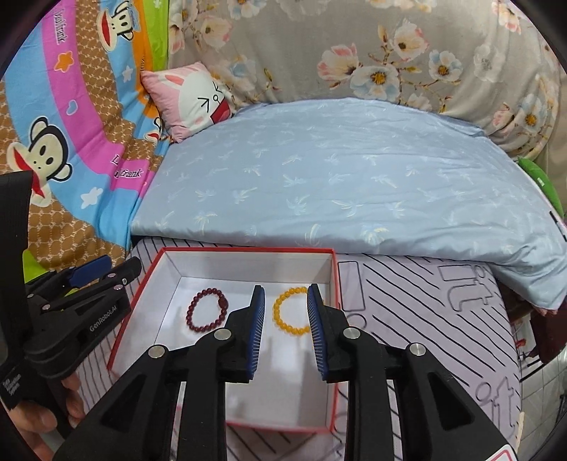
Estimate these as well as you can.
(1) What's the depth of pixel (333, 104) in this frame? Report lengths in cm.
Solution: 78.7 centimetres
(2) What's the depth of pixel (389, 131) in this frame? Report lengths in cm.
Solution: 59.9 centimetres
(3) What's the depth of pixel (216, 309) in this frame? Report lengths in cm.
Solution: 26.8 centimetres
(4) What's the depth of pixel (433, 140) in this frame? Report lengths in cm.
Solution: 55.3 centimetres
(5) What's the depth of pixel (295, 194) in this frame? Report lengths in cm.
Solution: 37.0 centimetres
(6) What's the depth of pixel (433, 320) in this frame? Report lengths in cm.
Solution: 21.4 centimetres
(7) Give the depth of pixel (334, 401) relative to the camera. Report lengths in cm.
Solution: 12.9 centimetres
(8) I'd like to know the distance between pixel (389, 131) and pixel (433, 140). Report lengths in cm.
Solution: 15.7 centimetres
